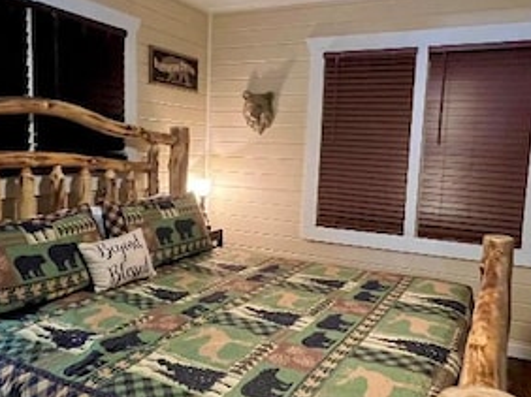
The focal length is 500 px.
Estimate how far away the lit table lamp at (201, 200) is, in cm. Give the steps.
Edge pixels: (207, 178), (204, 216)
True size ≈ 30.2 cm
Apparent size = √((207 − 204)² + (216 − 178)²) = 38 px
Depth = focal length × true size ÷ apparent size = 500 × 30.2 ÷ 38 = 397.4 cm
